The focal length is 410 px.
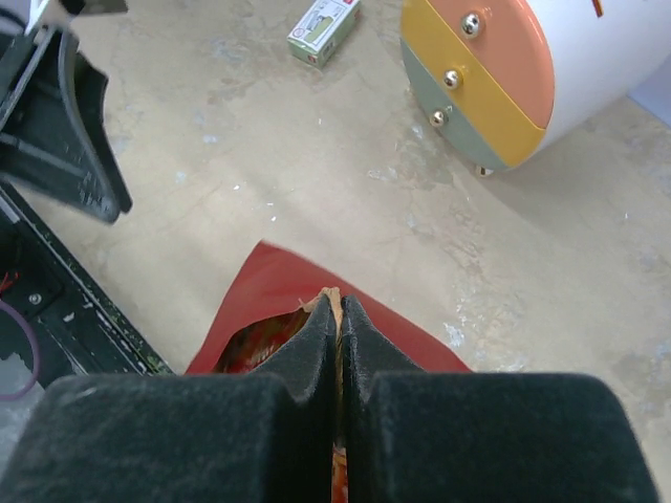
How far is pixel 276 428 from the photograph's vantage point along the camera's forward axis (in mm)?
36

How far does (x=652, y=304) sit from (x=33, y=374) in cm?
79.1

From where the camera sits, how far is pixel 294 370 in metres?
0.08

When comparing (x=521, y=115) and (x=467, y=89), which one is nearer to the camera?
(x=521, y=115)

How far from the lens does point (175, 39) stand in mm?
632

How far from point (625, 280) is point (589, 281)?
0.148 feet

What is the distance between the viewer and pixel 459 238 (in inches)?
21.30

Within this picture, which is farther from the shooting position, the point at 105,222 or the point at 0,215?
the point at 0,215

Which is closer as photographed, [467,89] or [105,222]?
[105,222]

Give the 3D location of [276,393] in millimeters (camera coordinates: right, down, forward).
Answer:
(-6, 12, 36)

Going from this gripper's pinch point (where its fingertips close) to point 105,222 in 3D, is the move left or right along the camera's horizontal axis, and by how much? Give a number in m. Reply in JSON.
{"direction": "left", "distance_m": 0.164}

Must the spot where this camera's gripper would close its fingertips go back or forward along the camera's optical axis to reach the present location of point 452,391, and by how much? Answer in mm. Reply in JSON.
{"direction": "back", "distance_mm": 116}

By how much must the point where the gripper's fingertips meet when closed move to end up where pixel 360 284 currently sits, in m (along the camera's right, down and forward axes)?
(0.024, 0.020, 0.384)

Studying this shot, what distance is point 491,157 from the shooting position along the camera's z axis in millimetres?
478

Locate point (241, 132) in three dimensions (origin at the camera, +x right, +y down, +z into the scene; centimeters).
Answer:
(-14.5, -17.9, 59.0)

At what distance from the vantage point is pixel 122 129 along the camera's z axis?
1.974 ft

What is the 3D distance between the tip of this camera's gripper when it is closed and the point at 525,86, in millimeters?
319

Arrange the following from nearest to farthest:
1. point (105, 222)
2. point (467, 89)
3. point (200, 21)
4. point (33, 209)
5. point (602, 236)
point (105, 222) < point (467, 89) < point (602, 236) < point (33, 209) < point (200, 21)

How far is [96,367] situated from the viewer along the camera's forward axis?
0.52 metres

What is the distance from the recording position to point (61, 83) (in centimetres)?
24.8

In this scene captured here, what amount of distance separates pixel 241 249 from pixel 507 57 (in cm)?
37.9

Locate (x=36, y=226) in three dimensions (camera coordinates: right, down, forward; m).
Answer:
(-0.429, -0.042, 0.569)

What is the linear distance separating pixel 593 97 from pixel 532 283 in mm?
231

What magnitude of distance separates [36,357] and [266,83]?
0.49m

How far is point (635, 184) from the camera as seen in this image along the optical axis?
547 mm

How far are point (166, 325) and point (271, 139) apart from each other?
0.954 ft

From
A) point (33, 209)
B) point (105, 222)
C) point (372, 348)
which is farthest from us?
point (33, 209)
